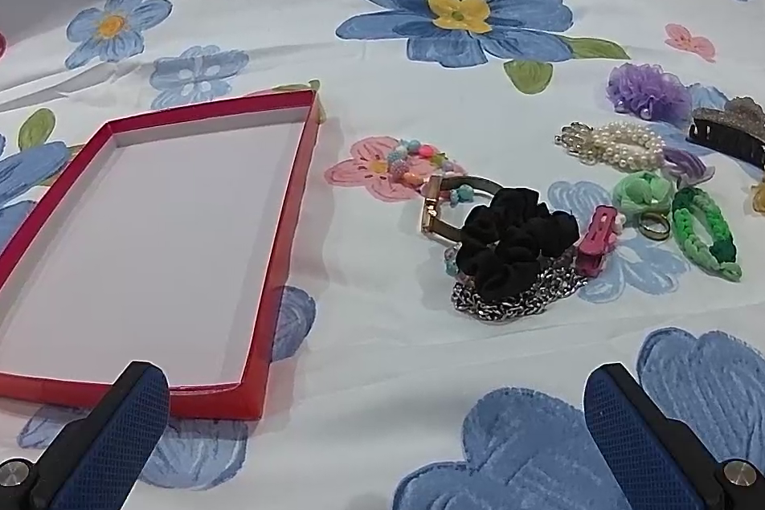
For my depth test, please say which of the black scrunchie at (509, 236) and the purple scrunchie at (643, 91) is the farther object.
When the black scrunchie at (509, 236) and the purple scrunchie at (643, 91) are compared by camera distance, the farther is the purple scrunchie.
Is the black scrunchie at (509, 236) more than 30 millimeters wide, edge to edge? (yes/no)
Yes
